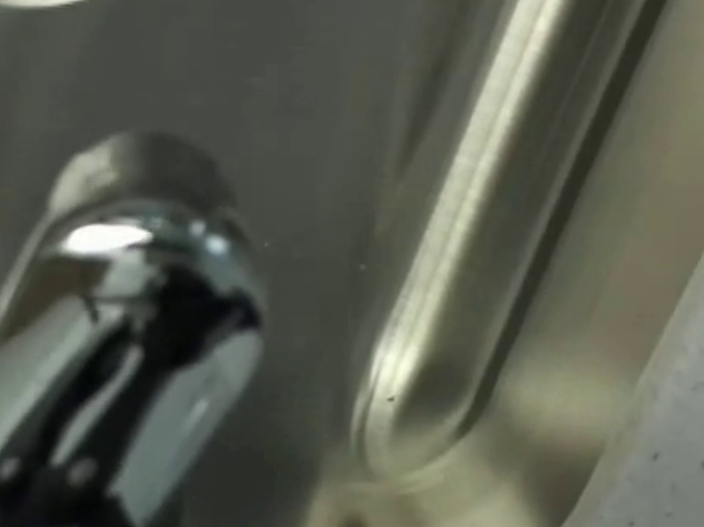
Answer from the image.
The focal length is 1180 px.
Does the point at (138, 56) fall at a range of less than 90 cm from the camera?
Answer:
Yes.
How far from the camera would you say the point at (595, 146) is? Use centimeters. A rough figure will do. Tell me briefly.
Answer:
From the viewpoint of this photo, the point at (595, 146) is 40 cm away.
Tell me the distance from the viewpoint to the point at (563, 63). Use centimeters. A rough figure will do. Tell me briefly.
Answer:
Relative to the camera, the point at (563, 63) sits at a depth of 41 cm.
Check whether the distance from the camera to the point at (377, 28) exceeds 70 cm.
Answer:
No.
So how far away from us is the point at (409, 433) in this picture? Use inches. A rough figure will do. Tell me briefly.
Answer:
The point at (409, 433) has a depth from the camera of 17 in.
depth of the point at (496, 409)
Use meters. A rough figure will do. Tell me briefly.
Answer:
Measured from the camera, the point at (496, 409) is 0.41 m away.
